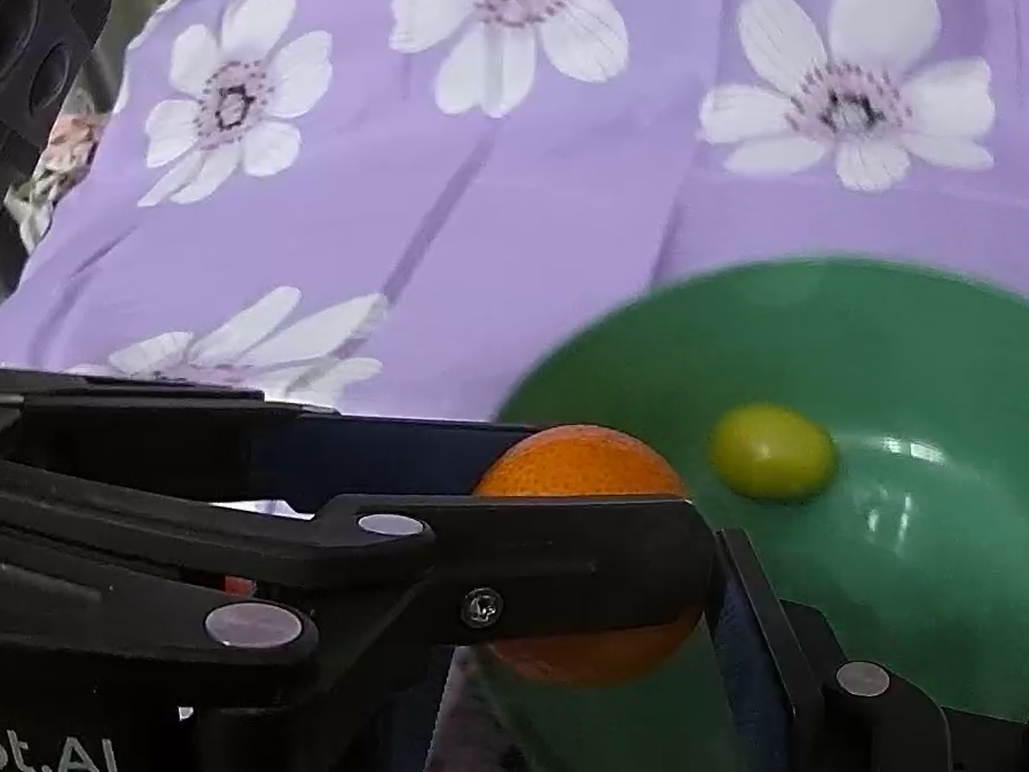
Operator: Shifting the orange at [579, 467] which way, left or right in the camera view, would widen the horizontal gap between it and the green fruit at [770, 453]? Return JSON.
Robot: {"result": "left"}
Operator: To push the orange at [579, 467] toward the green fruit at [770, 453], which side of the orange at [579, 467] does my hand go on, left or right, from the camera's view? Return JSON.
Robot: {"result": "left"}
